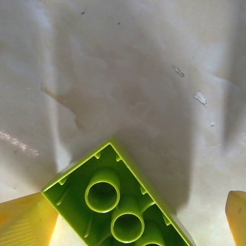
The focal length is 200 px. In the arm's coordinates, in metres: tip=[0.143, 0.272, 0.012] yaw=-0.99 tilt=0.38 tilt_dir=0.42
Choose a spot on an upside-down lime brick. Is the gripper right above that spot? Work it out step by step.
Upside-down lime brick: pixel (121, 210)
Where the gripper would land: (142, 201)
Offset right in the picture ≈ -0.010 m
Offset up in the picture ≈ 0.003 m
Picture right, in the arm's axes = (cos(yaw), sin(yaw)) = (cos(-0.99), sin(-0.99)) = (0.549, -0.836)
Picture up, in the arm's axes = (-sin(yaw), cos(yaw)) = (0.836, 0.549)
Move = offset right × picture right + offset up × picture up = -0.010 × (0.549, -0.836) + 0.003 × (0.836, 0.549) = (-0.003, 0.010) m
Goal = tip + move = (0.143, 0.272) + (-0.003, 0.010) = (0.140, 0.282) m
Distance to move = √((-0.003)² + 0.010²) = 0.010 m
Lined up (within 0.02 m)? 0.010 < 0.02, so yes
